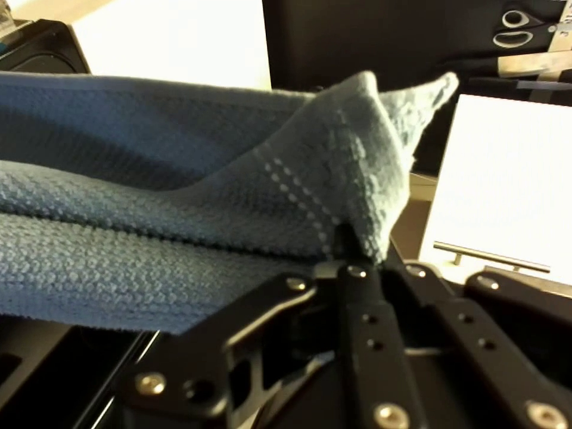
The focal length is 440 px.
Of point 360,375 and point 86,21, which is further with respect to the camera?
point 86,21

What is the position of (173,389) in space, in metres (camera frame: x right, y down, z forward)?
(-0.022, 0.034, 0.084)

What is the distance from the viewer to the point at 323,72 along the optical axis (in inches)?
46.31

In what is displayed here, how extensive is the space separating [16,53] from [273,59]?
756mm

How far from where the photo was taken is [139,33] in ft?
2.33

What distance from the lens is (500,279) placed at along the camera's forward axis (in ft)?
0.40

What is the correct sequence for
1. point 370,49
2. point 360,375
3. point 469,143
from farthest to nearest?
point 370,49 > point 469,143 > point 360,375

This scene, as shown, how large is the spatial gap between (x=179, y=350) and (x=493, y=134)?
2.908ft

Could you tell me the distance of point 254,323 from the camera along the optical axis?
0.10 meters

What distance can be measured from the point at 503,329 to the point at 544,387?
0.147ft

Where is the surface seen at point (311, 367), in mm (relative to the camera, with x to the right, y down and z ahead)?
(7, 43, 123)

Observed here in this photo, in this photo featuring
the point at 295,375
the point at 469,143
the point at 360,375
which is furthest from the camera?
the point at 469,143

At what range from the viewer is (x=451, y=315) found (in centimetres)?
10.0

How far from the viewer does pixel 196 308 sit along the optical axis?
0.482 feet

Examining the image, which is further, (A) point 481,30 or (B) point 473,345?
(A) point 481,30

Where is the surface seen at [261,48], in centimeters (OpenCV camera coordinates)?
(-6.3, -42.2, 111.2)

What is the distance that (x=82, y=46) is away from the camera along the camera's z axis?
0.62 m

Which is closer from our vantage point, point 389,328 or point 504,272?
point 389,328

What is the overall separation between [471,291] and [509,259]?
0.56 metres

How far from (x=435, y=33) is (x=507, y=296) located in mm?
1018

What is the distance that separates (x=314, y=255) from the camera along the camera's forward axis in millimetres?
154

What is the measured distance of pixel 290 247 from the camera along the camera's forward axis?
0.504 feet

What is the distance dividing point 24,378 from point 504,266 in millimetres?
786
